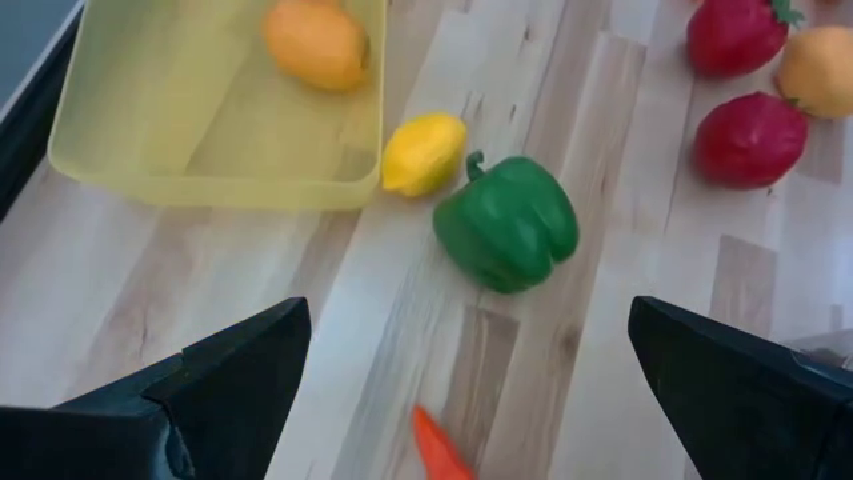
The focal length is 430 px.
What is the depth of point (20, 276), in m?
0.28
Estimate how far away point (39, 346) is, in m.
0.28
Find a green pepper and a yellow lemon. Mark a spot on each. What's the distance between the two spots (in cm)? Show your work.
Green pepper: pixel (504, 222), depth: about 24.4 cm
Yellow lemon: pixel (424, 148), depth: about 28.1 cm
Gap across the image: about 6.7 cm
Depth gap = 28.1 - 24.4 = 3.7 cm
Distance = sqrt(gap across the image^2 + depth gap^2) = sqrt(6.7^2 + 3.7^2) = 7.7 cm
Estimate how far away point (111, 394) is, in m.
0.06
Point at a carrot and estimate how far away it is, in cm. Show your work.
Pixel: (436, 454)
Edges: (422, 457), (449, 438)
Size in pixels = sqrt((449 - 422)^2 + (457 - 438)^2) = 33 px
Physical size: about 2.0 cm
Depth = focal length * physical size / size in pixels = 430 * 2.0 / 33 = 26.1 cm
